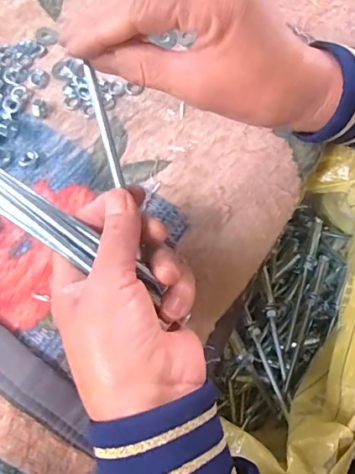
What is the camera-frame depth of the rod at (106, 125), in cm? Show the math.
Edges: (87, 63), (120, 188)
Real span across the view: about 7.1 cm
Span in the image = sqrt((120 - 87)^2 + (188 - 63)^2) = 129 px
Focal length: about 470 px
Distance = focal length * real span / span in the image = 470 * 7.1 / 129 = 25.9 cm
